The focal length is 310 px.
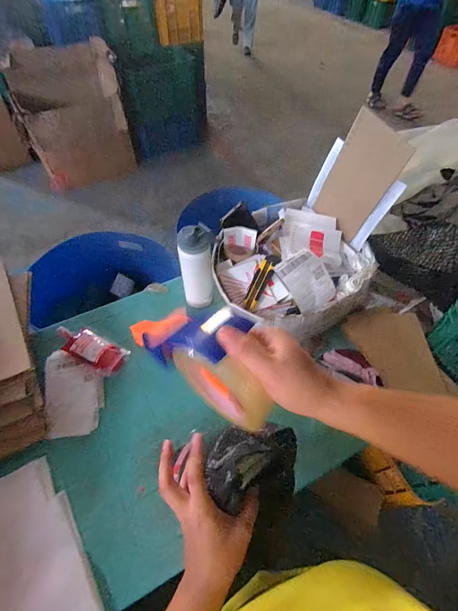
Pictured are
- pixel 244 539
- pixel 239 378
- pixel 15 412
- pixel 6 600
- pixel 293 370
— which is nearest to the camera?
pixel 293 370

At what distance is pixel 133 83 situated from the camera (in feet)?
7.459

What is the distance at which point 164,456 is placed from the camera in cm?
36.6

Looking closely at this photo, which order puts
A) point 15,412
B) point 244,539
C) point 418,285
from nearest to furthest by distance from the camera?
1. point 244,539
2. point 15,412
3. point 418,285

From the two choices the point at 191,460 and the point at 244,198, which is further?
the point at 244,198

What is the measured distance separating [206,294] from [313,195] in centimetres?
39.7

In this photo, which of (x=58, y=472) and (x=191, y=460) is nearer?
(x=191, y=460)

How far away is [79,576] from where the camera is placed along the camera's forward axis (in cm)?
50.9

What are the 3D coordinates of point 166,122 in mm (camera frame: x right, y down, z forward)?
(-483, -1418, 2425)

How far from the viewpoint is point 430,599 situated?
31.8 centimetres

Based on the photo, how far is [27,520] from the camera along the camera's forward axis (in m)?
0.543

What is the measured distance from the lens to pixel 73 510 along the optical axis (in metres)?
0.561

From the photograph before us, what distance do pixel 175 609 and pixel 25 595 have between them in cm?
35.8

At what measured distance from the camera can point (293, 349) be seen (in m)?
0.273

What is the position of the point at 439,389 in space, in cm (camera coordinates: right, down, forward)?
(45.0, 18.1, 64.6)

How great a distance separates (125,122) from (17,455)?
2.412 meters

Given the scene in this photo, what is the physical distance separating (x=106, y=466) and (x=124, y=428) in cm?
7.6

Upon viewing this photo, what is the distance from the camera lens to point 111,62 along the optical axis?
2102 mm

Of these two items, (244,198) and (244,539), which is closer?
(244,539)

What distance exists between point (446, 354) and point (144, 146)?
247.3 cm

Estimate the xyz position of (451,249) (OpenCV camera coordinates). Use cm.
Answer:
(47.4, -11.9, 64.9)

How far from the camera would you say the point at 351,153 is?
2.291 ft

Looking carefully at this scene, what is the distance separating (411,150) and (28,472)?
951mm
